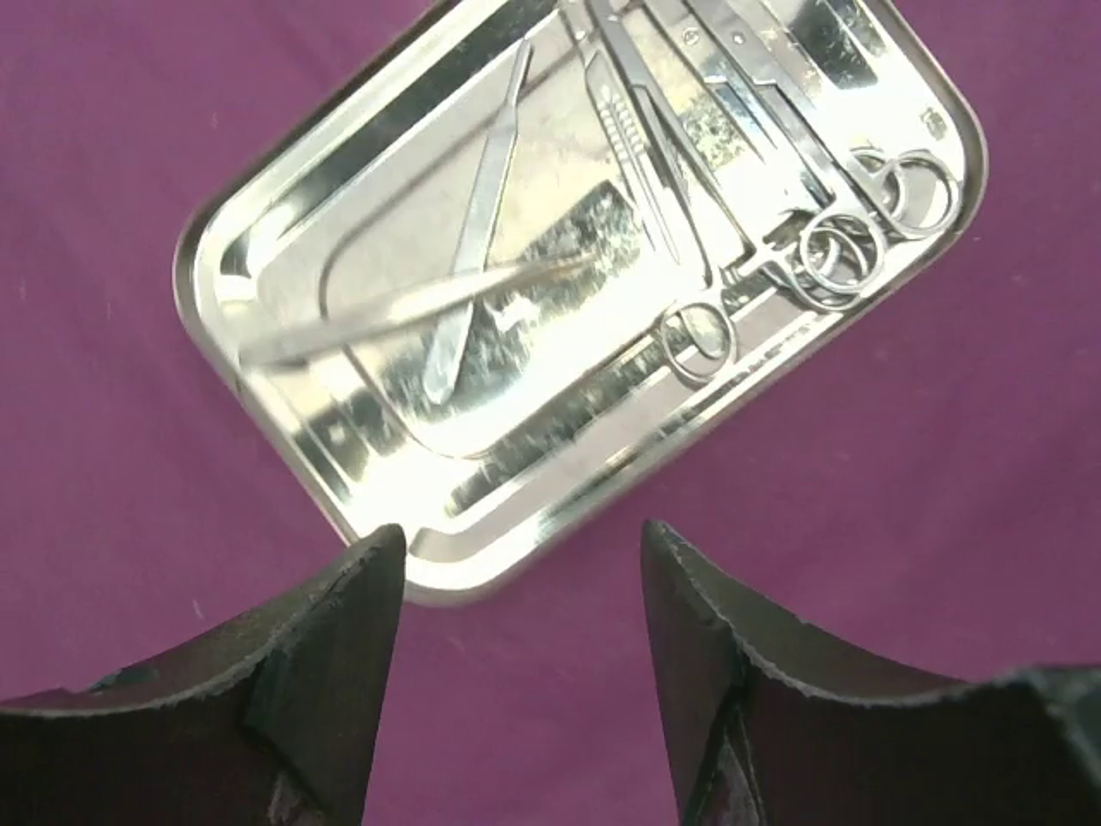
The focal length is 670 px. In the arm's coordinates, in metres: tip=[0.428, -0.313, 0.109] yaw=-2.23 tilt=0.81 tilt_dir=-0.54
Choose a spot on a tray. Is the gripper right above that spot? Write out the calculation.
Tray: pixel (568, 241)
Spot straight below the gripper: (564, 480)
Gap right in the image ≈ 0.002 m
Gap up in the image ≈ 0.082 m
Image right, in the arm's axes = (cos(yaw), sin(yaw)) = (cos(-2.23), sin(-2.23)) = (-0.612, -0.790)
Image up, in the arm's axes = (-sin(yaw), cos(yaw)) = (0.790, -0.612)
Move = gap right * image right + gap up * image up = 0.002 * (-0.612, -0.790) + 0.082 * (0.790, -0.612) = (0.064, -0.052) m
New position = tip + move = (0.428, -0.313) + (0.064, -0.052) = (0.492, -0.365) m
Length of the move = sqrt(0.064^2 + (-0.052)^2) = 0.082 m
Lined up (within 0.02 m)? 0.082 >= 0.02, so no
